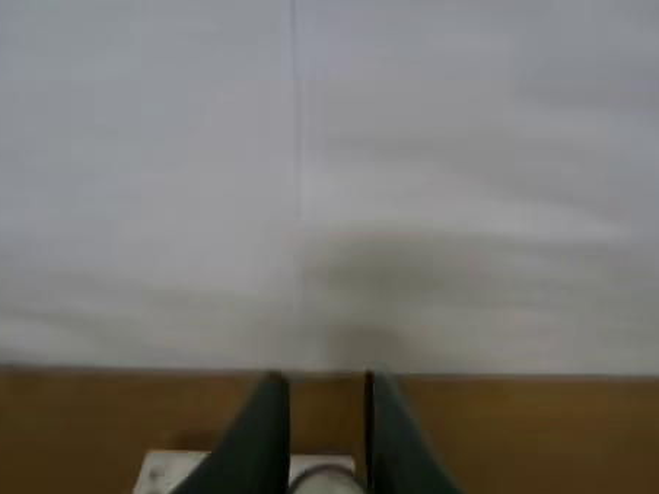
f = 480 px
### So how far is the spot at (137, 366) from the spot at (502, 359) (centimeters)?
41.2 centimetres

### So how far is the spot at (646, 472) from the spot at (203, 273) (centimeters)?
47.1 centimetres

### So how far is the spot at (346, 102) from the spot at (210, 9) (centimeters)?
10.0 centimetres

### camera to the spot at (228, 388) distance pls
(Unit: centimeters)
53.3 centimetres

### If you measured from the camera, would the spot at (646, 472) or the spot at (210, 9) be closer?
the spot at (210, 9)

### From this vantage point, how far off is the spot at (346, 102) (centimeters)?
32.1 centimetres

